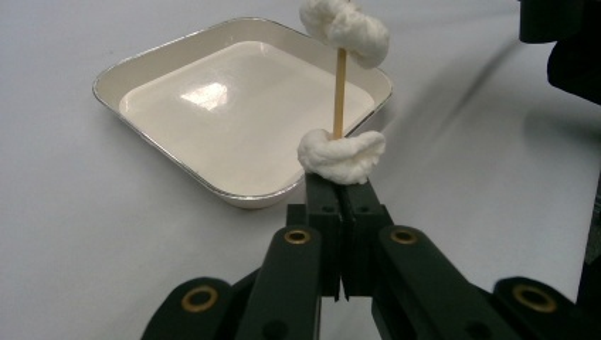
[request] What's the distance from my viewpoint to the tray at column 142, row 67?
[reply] From the lens, the tray at column 142, row 67 is about 20.8 centimetres away.
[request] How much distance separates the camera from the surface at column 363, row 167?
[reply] The z-distance from the camera to the surface at column 363, row 167 is 9.6 centimetres.
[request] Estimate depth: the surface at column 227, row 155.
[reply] The surface at column 227, row 155 appears at a camera distance of 17.7 centimetres.
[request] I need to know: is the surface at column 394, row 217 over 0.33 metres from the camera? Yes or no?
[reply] No.
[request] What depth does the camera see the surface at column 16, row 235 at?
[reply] Along the camera's viewing axis, the surface at column 16, row 235 is 13.7 centimetres out.
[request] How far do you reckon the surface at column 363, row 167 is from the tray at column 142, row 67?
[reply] A string stretched from the surface at column 363, row 167 to the tray at column 142, row 67 would measure 18.4 centimetres.
